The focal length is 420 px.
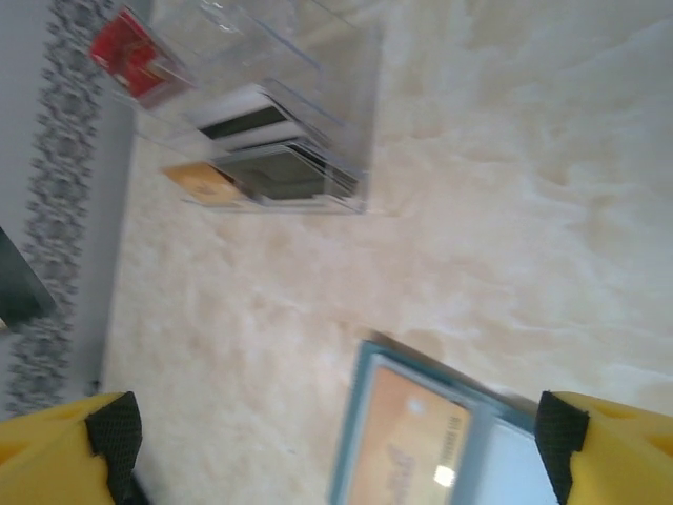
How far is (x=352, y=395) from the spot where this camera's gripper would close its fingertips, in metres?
0.15

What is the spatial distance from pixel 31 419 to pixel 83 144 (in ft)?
2.07

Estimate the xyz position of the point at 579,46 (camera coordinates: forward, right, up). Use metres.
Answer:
(0.168, 0.100, 0.086)

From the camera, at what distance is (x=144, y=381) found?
48.9 cm

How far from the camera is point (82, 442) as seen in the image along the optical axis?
0.07 metres

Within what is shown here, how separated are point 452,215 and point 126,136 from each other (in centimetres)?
58.6

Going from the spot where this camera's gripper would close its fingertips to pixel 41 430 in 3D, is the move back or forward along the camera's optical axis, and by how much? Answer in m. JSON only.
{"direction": "back", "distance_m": 0.021}

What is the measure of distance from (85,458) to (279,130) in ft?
0.60

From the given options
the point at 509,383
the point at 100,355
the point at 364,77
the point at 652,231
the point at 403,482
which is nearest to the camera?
the point at 652,231

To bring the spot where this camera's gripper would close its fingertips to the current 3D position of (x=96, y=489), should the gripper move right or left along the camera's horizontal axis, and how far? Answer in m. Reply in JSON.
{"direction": "left", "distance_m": 0.047}

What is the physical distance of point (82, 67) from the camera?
0.57 metres

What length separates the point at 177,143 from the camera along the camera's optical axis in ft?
1.51

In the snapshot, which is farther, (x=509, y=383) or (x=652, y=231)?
(x=509, y=383)

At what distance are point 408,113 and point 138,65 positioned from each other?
0.632ft

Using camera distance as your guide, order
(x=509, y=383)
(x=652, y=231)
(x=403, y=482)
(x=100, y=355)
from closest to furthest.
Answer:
(x=652, y=231) < (x=509, y=383) < (x=403, y=482) < (x=100, y=355)

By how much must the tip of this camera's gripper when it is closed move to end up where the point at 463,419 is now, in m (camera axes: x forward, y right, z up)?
(0.091, 0.056, -0.037)

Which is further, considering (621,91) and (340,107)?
(340,107)

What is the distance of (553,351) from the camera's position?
0.552 ft

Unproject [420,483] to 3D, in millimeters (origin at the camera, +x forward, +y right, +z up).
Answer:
(197, 40, -109)

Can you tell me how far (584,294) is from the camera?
0.529ft

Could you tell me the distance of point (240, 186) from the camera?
309 mm

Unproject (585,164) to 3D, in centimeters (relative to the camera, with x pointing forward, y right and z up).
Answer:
(16.4, 9.9, 3.7)

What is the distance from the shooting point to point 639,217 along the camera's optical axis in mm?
150

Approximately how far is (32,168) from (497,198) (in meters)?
0.62

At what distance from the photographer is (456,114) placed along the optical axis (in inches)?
8.17

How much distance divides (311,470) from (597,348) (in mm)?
192

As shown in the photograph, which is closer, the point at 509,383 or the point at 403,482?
the point at 509,383
